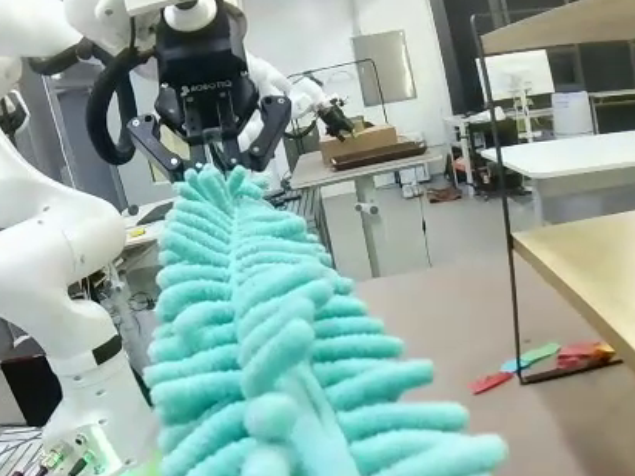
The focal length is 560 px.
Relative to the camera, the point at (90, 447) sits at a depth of 28 inches.
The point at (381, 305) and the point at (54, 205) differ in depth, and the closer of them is the point at (54, 205).
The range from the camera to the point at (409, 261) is 139 inches.
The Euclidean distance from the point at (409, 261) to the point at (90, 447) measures 116 inches.
